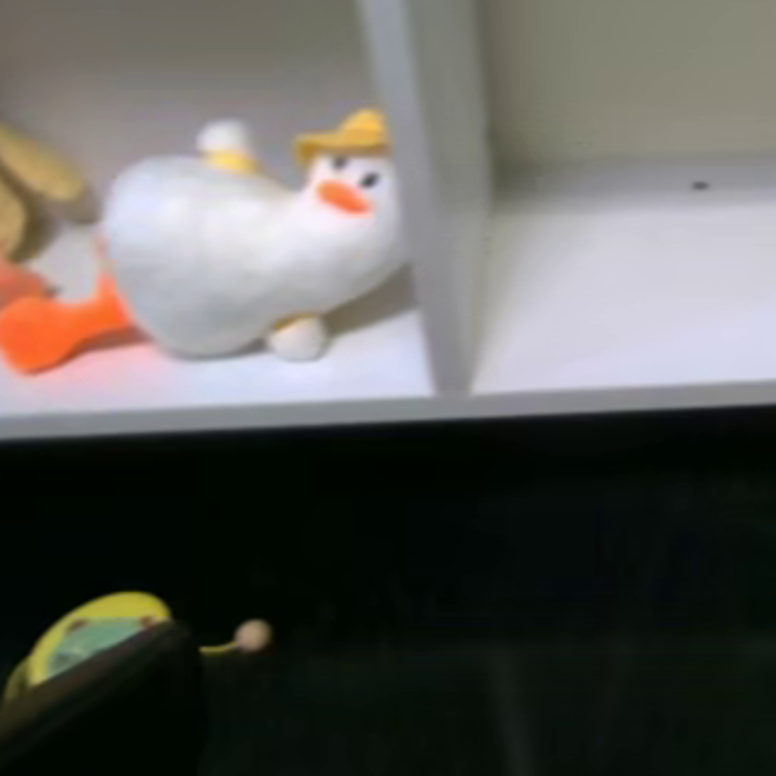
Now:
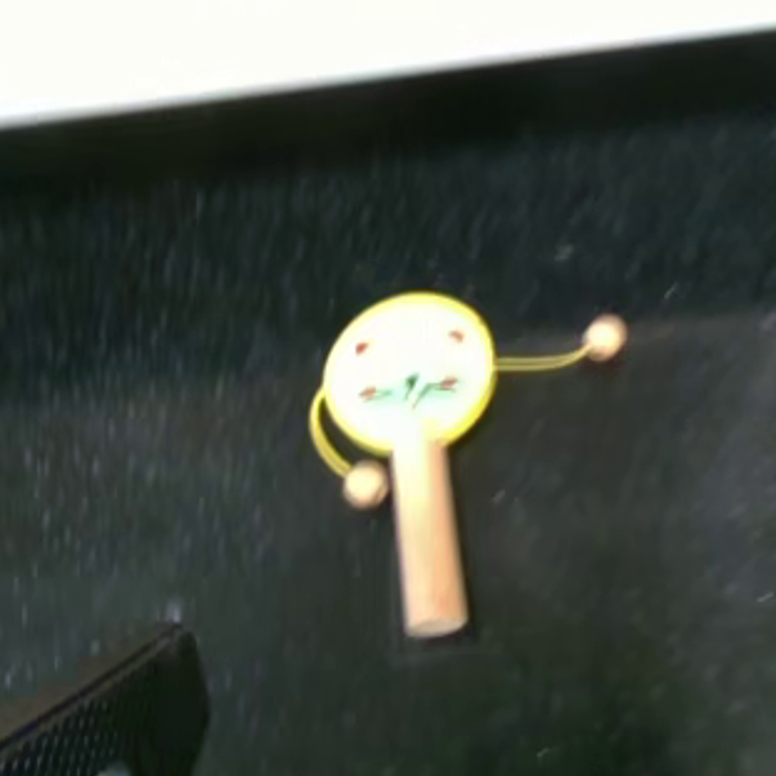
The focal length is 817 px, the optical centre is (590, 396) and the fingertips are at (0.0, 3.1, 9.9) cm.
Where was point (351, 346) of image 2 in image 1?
[70, 623]
